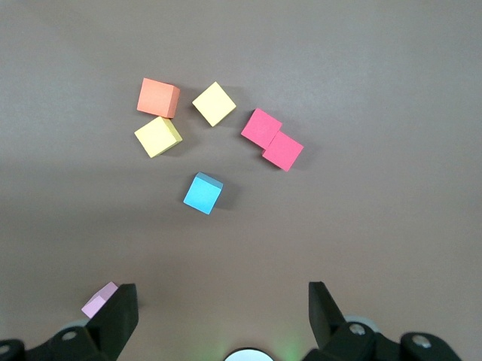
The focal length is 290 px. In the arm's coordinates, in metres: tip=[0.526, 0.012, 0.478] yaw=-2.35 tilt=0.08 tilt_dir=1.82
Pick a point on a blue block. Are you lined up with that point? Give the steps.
Blue block: at (204, 192)
Spot straight below the gripper: (244, 168)
Error right in the image ≈ -0.080 m
Error up in the image ≈ -0.041 m
Image right, in the arm's axes = (cos(yaw), sin(yaw)) = (cos(-2.35), sin(-2.35)) = (-0.703, -0.711)
Image up, in the arm's axes = (-sin(yaw), cos(yaw)) = (0.711, -0.703)
Move = error right × image right + error up × image up = -0.080 × (-0.703, -0.711) + (-0.041) × (0.711, -0.703) = (0.027, 0.086) m
New position = tip + move = (0.526, 0.012) + (0.027, 0.086) = (0.553, 0.098) m
Distance to move = √(0.027² + 0.086²) = 0.090 m
Lined up (within 0.02 m)? 0.090 ≥ 0.02, so no
